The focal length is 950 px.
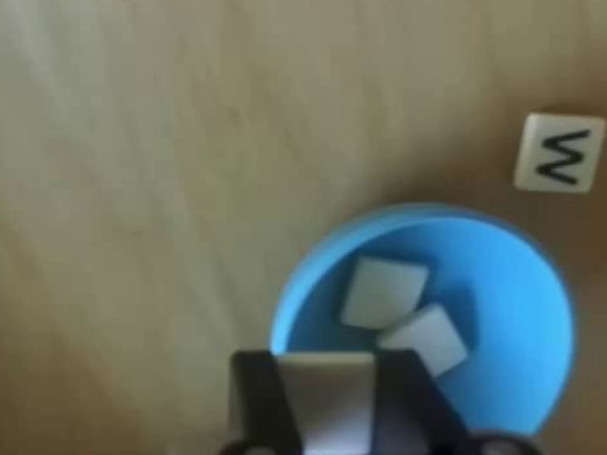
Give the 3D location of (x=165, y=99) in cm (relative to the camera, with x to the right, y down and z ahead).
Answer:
(-3.3, -3.0, 22.6)

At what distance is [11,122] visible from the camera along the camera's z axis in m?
0.222

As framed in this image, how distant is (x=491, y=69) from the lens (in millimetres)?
238

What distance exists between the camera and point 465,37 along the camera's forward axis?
0.768 ft

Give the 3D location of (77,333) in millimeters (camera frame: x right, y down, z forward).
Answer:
(-59, 28, 242)

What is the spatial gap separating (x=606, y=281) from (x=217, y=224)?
0.103m

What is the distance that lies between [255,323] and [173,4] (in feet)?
0.273

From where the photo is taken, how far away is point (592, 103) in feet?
0.803

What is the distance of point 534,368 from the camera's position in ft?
0.766

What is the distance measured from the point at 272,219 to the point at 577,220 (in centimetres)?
7.7

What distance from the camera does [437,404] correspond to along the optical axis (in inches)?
5.80

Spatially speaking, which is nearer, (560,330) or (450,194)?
(560,330)

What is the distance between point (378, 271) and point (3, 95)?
101 millimetres

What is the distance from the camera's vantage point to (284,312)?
0.217m

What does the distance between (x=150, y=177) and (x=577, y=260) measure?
0.368 feet

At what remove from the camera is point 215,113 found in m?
0.229

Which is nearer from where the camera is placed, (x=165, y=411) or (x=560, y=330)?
(x=560, y=330)

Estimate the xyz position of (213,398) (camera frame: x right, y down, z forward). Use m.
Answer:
(-0.024, 0.046, 0.255)

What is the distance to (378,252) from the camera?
0.792 feet

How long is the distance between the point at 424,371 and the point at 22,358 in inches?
4.90
